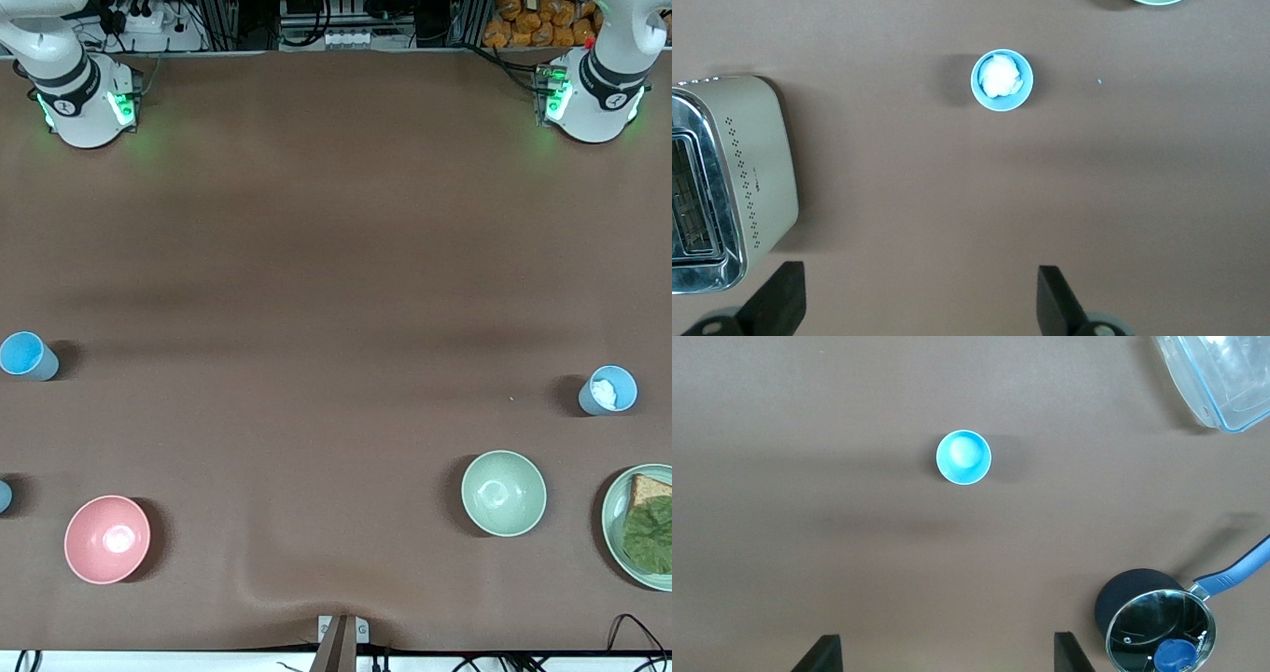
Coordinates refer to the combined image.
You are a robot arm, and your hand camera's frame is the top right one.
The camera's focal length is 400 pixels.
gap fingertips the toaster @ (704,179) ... 15.2 inches
